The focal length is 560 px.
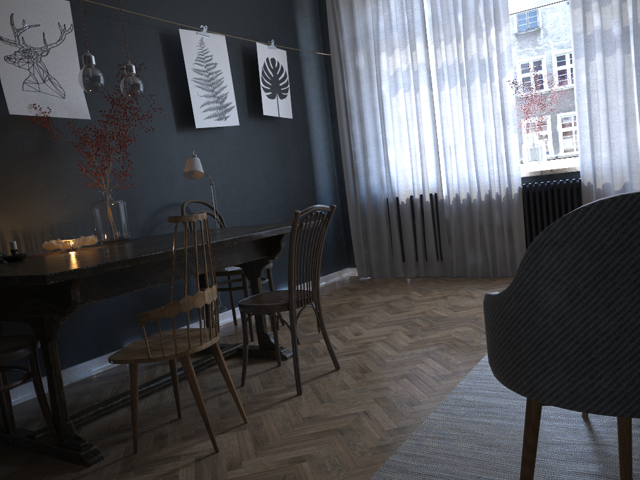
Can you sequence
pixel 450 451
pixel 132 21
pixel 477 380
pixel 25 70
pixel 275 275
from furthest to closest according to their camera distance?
pixel 275 275 > pixel 132 21 > pixel 25 70 > pixel 477 380 > pixel 450 451

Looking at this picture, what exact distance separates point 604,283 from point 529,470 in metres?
0.58

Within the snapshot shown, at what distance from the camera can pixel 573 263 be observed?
1118 millimetres

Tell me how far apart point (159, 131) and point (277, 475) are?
2.59 metres

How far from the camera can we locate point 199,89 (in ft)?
12.8

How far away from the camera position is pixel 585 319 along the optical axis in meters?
1.13

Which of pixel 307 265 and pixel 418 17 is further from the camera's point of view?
pixel 418 17

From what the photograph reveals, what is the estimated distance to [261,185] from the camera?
4579 mm

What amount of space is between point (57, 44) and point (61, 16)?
16 cm

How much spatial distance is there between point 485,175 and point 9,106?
135 inches

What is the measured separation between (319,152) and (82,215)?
8.59 ft

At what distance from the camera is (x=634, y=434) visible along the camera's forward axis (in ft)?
5.78

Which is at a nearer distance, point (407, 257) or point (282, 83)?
point (282, 83)

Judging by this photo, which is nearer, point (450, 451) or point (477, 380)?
point (450, 451)

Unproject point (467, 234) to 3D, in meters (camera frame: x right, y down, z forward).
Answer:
(1.24, -0.05, 4.74)

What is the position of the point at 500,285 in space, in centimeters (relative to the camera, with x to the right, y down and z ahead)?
(139, 35, 430)

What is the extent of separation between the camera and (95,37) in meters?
3.34

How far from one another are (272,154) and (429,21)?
1.71 meters

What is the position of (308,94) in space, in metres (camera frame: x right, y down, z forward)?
(-0.11, -1.35, 5.23)

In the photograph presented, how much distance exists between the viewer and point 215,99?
4.04 metres

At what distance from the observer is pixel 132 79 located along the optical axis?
272 centimetres

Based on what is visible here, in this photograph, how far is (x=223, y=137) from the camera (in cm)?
423

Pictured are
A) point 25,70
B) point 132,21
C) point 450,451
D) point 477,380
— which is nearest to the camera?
point 450,451
